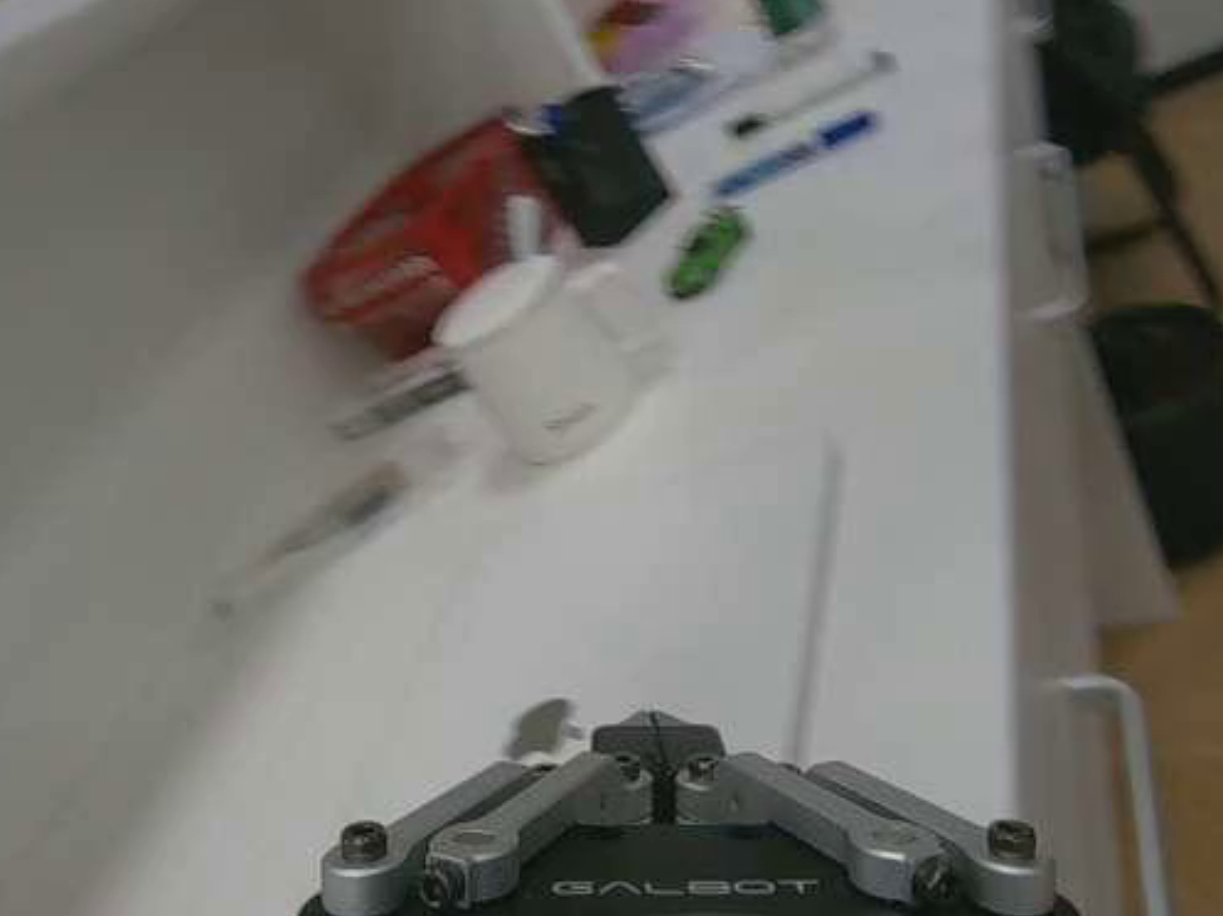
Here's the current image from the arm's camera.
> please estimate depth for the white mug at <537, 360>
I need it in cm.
Approximately 54.5 centimetres
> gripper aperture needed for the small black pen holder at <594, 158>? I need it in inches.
Approximately 3.5 inches
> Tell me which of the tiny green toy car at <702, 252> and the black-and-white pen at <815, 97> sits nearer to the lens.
The tiny green toy car
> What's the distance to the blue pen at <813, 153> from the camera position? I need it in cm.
Approximately 72.5 centimetres
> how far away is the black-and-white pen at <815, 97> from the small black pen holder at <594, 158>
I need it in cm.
Approximately 19.9 centimetres
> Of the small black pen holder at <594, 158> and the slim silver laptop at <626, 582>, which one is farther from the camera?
The small black pen holder
